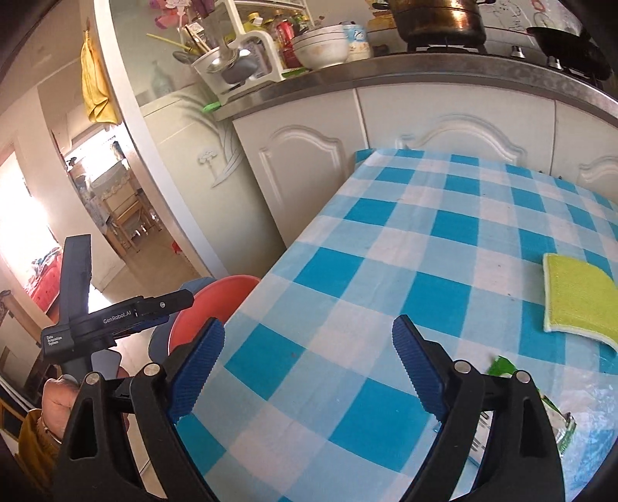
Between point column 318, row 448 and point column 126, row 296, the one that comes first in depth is point column 318, row 448.
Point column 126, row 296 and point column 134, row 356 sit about 0.74 meters from each other.
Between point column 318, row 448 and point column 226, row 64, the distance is 0.65 meters.
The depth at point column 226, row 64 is 0.38 meters.
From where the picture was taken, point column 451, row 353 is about 0.15 meters away.
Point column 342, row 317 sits 0.20 meters from the camera.
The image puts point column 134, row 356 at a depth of 1.05 meters.
